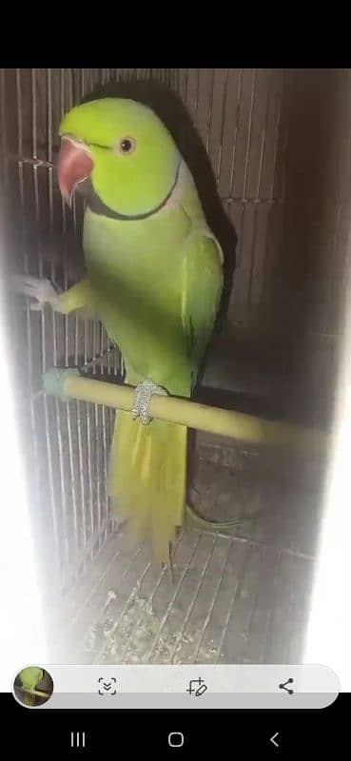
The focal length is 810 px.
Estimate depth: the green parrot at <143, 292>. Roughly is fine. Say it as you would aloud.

Forty-nine centimetres.

